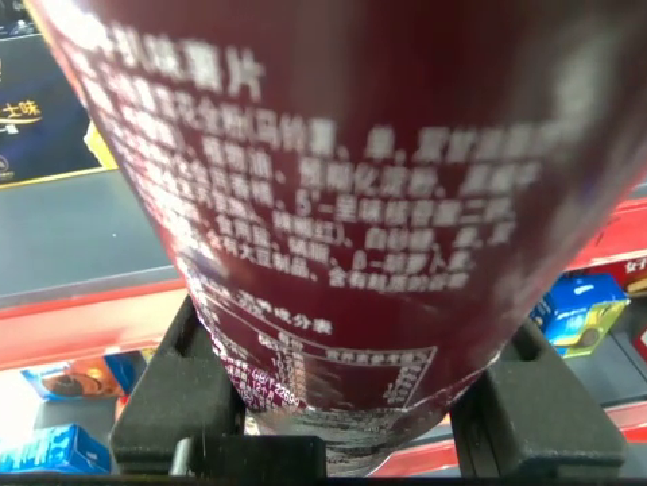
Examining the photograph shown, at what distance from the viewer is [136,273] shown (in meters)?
0.25

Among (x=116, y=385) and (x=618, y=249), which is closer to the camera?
(x=618, y=249)

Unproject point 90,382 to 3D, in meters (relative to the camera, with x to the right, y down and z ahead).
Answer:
(-0.283, 0.170, 0.520)

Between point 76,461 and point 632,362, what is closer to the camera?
point 76,461

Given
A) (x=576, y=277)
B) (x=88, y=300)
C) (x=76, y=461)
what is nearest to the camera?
(x=88, y=300)

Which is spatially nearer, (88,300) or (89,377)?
(88,300)

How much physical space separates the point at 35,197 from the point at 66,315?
0.340 feet

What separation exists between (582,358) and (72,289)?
0.68m

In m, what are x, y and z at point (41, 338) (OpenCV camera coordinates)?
(-0.166, 0.056, 0.249)

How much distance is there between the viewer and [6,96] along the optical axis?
0.28m

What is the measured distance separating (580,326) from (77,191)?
61.7 centimetres

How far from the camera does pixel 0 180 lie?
310 mm

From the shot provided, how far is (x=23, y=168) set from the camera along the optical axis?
0.31 metres

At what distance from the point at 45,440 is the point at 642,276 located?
801 mm

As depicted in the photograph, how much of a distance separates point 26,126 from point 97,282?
5.31 inches

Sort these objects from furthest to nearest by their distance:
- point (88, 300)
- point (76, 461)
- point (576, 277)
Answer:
point (576, 277)
point (76, 461)
point (88, 300)

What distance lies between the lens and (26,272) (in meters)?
0.25

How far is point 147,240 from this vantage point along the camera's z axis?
270 millimetres

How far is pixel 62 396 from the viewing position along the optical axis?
0.53m

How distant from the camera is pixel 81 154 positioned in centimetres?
31.5

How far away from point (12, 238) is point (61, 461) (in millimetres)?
277

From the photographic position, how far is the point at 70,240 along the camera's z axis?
0.27 meters

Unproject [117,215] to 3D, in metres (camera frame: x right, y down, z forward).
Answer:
(-0.135, -0.018, 0.284)
